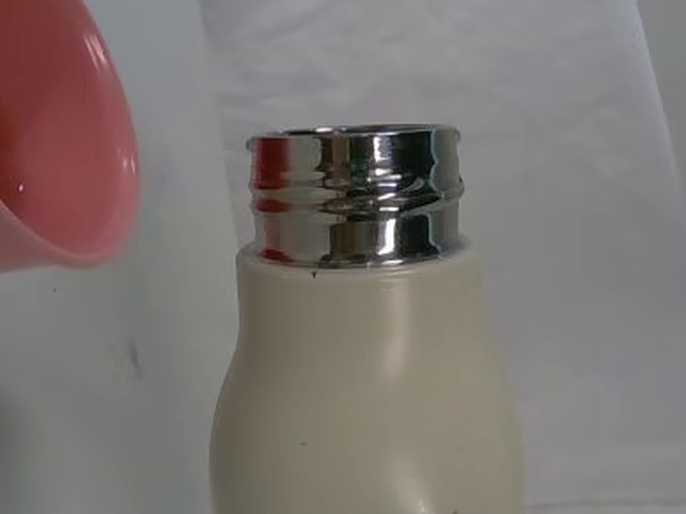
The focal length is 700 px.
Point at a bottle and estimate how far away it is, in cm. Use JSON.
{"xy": [366, 445], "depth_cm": 12.2}
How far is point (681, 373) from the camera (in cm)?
46.9
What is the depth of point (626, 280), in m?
0.48
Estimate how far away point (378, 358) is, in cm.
12.1
